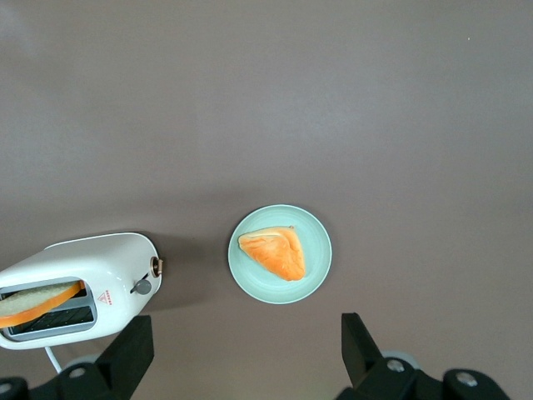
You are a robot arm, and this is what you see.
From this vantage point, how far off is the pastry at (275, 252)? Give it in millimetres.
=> approx. 592 millimetres
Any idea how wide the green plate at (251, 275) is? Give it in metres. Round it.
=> approx. 0.20 metres
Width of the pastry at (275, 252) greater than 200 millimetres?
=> no
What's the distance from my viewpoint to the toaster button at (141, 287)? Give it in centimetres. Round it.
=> approx. 50 centimetres
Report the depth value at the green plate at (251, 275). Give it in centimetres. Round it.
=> approx. 64 centimetres
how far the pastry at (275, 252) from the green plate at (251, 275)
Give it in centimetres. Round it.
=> approx. 8 centimetres
